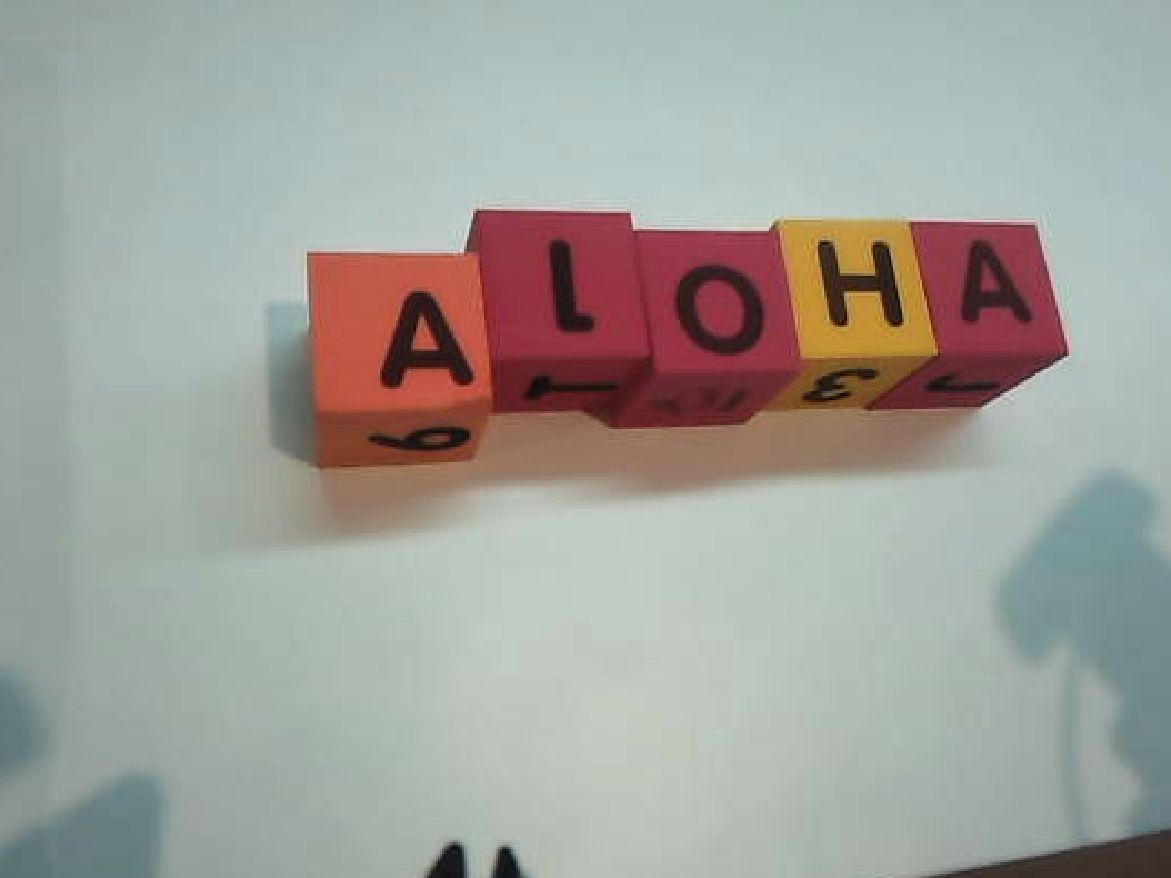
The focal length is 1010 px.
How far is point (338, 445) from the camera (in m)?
0.311
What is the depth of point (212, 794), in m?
0.295
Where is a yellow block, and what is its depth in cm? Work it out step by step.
Pixel: (854, 270)
Edge pixels: (853, 221), (853, 405)
Apparent size = 405 - 221 = 184 px
Real size ≈ 6.5 cm
Distance from the camera = focal length × real size / apparent size = 1010 × 6.5 / 184 = 35.7 cm
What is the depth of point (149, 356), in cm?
32.9
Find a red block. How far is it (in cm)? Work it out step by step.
Pixel: (567, 336)
Edge pixels: (546, 212), (573, 408)
Apparent size = √((573 - 546)² + (408 - 212)²) = 198 px
Real size ≈ 6.6 cm
Distance from the camera = focal length × real size / apparent size = 1010 × 6.6 / 198 = 33.7 cm
